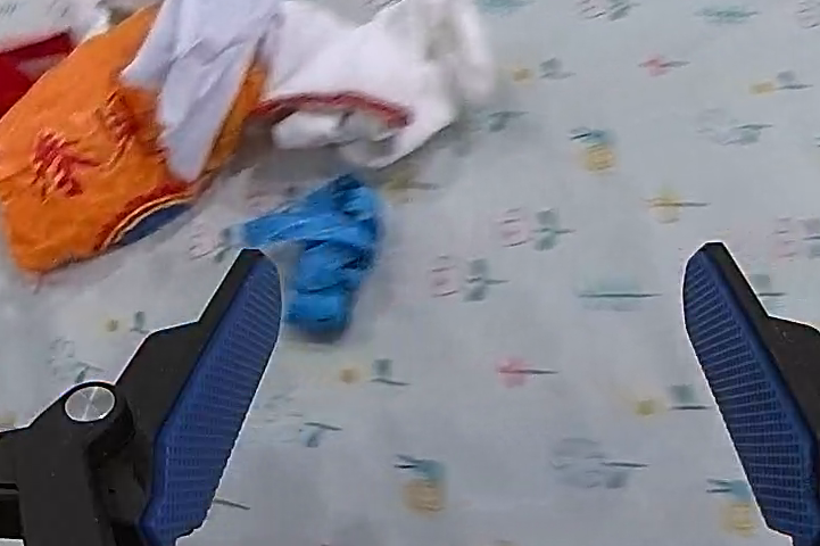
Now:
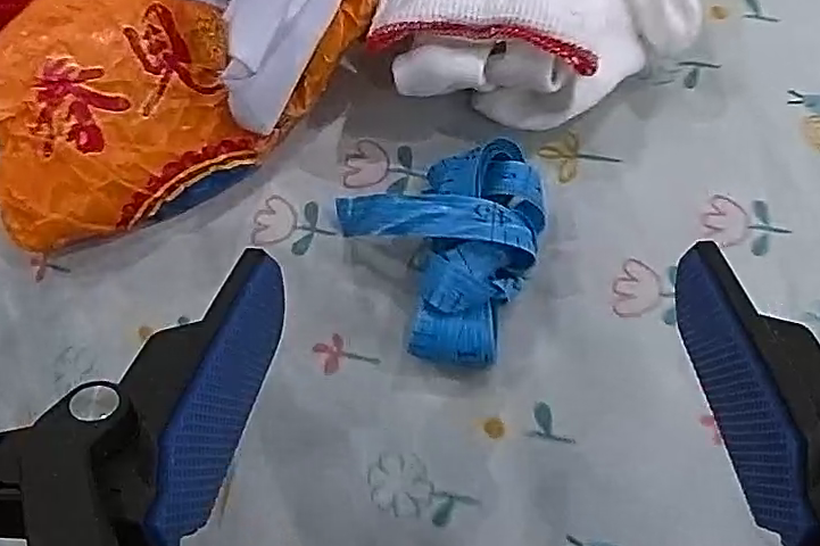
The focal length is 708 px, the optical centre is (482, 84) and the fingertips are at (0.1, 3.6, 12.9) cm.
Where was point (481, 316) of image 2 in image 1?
[334, 294]
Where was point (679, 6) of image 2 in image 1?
[476, 73]
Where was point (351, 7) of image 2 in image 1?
[250, 88]
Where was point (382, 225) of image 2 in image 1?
[268, 235]
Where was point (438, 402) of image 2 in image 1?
[307, 358]
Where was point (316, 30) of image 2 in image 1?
[224, 105]
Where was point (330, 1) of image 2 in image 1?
[232, 85]
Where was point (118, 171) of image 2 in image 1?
[93, 208]
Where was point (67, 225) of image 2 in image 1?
[58, 249]
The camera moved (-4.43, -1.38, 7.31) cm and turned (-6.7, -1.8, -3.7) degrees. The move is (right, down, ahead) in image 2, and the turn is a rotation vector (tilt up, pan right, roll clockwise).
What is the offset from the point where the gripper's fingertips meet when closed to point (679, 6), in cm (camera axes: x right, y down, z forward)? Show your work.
In image 1: (476, 73)
Lens distortion: small
With the camera's turn undone = (476, 73) rotated by (6.7, 1.8, 3.7) degrees = (502, -10)
Shift in x = 502 - 679 = -177 px
Pixels from centre = 502 - 482 = 20 px
Depth = (focal length * move right - pixels from centre * move ahead) / shift = (708 * (-4.43) - 20 * 7.31) / (-177) = (-3136.44 - 146.2) / (-177) = -3282.64 / (-177) = 18.5 cm
Right of the camera ~ 5.4 cm
Down from the camera ~ -2.1 cm
From the fingertips = (right, down, depth) - fingertips = (5.4, -2.1, 18.5) - (0.1, 3.6, 12.9) = (5.3, -5.7, 5.6) cm
Is that point where the fingertips would close? no
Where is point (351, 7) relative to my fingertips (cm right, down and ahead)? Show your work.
In image 1: (250, 88)
Lens distortion: too large to triangulate
Estimated depth ~ 18.6 cm
Right of the camera = (x - centre x) * depth / focal length = (351 - 482) * 18.6 / 708 = -3.4 cm
Down from the camera = (y - centre y) * depth / focal length = (7 - 84) * 18.6 / 708 = -2.0 cm
From the fingertips = (right, down, depth) - fingertips = (-3.4, -2.0, 18.6) - (0.1, 3.6, 12.9) = (-3.5, -5.6, 5.7) cm
Is that point where the fingertips would close? no
